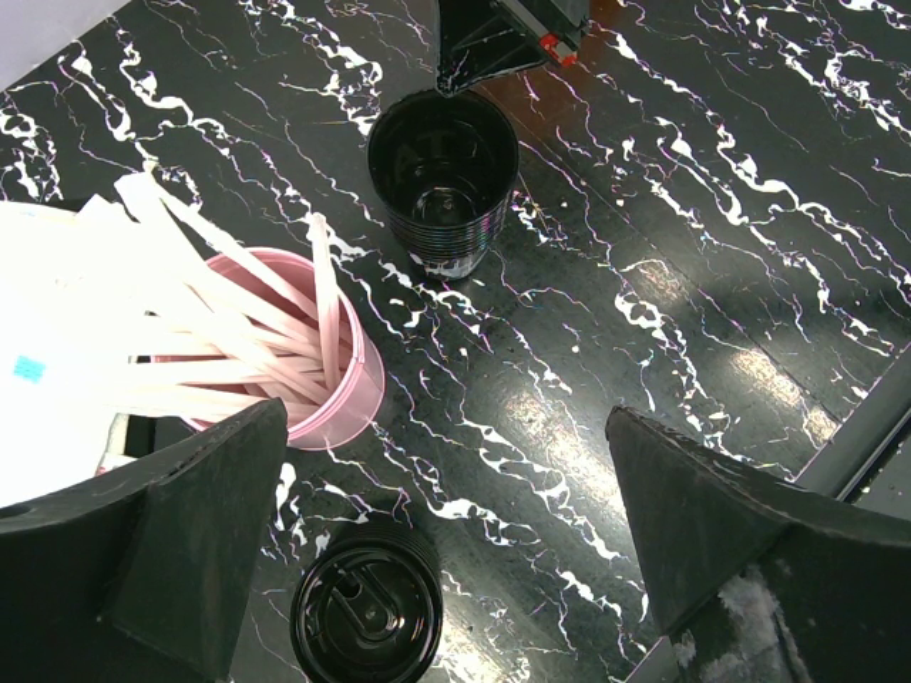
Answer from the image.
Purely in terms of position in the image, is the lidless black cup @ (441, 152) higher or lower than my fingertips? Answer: In the image, the lidless black cup @ (441, 152) appears higher than the fingertips.
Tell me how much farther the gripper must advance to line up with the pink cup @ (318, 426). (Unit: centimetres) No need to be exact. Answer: Close to 8cm.
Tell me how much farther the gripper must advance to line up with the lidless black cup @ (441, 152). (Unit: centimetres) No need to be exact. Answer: Close to 26cm.
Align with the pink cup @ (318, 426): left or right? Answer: Left, no doubt.
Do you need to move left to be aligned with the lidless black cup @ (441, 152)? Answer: Yes
